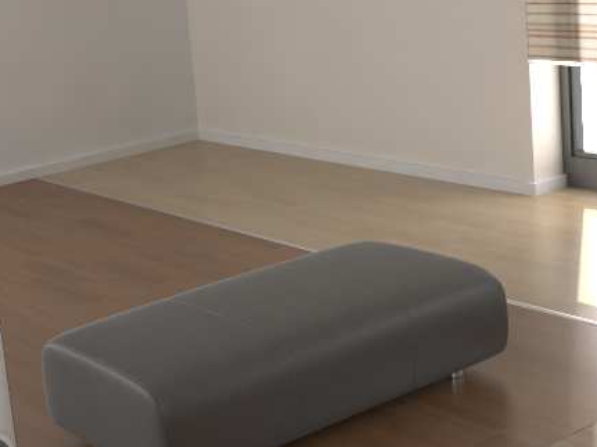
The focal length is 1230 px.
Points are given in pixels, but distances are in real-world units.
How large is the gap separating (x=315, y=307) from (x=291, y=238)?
6.52 feet

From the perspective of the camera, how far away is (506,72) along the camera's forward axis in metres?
5.92

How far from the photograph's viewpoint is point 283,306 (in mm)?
3588

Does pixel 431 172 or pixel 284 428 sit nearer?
pixel 284 428

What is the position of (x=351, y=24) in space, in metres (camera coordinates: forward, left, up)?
(6.65, -0.28, 1.08)

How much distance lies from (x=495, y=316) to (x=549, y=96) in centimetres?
235

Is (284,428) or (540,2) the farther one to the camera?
(540,2)

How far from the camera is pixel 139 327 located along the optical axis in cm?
351

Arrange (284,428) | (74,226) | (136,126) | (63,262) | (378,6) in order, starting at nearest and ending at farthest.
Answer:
1. (284,428)
2. (63,262)
3. (74,226)
4. (378,6)
5. (136,126)

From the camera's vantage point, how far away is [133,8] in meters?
7.50

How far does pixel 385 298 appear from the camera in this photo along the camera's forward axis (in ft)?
11.9

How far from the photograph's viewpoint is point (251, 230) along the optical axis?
18.8 ft

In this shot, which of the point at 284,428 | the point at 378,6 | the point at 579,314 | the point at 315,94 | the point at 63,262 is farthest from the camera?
the point at 315,94

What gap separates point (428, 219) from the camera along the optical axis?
18.7 ft

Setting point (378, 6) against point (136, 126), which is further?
point (136, 126)

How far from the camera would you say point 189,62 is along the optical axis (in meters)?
7.84

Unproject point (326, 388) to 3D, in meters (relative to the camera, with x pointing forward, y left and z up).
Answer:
(3.42, -0.07, -0.45)

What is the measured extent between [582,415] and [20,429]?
64.6 inches

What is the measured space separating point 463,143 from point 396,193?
415 mm

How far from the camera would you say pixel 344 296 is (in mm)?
3644

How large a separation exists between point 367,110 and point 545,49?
1263 mm

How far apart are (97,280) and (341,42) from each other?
7.50 feet

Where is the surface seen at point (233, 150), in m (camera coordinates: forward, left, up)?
(7.54, 0.40, 0.45)
